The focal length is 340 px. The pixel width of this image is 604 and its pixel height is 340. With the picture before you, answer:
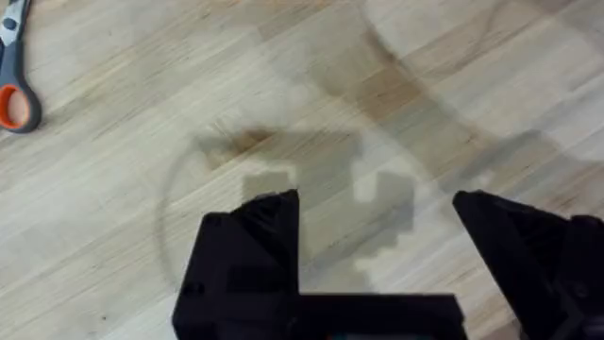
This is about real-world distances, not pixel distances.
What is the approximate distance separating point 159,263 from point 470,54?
418 millimetres

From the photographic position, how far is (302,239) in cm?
38.0

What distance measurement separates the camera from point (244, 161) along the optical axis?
37.5 centimetres

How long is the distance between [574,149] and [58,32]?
0.589 meters

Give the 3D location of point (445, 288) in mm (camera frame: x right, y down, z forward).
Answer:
(168, 132, 393)

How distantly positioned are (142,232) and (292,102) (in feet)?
0.701

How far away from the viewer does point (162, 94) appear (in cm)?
36.8

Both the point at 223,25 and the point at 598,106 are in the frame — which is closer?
the point at 223,25

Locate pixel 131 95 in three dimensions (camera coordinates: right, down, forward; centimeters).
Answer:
(-17.8, -8.2, 36.5)

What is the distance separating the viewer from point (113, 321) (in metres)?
0.366

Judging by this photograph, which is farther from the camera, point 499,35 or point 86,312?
point 499,35

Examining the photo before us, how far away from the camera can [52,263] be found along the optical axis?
36.0cm

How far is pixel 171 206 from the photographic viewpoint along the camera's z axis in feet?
1.211

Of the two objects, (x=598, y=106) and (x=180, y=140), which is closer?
(x=180, y=140)

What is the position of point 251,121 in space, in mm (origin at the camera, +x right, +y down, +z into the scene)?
(-52, -57, 375)

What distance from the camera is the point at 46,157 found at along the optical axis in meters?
0.359

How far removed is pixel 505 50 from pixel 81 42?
1.535ft

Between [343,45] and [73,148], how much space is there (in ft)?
1.016

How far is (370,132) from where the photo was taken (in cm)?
38.5

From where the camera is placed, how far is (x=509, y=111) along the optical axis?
1.303ft

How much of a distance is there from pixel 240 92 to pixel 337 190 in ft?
0.497
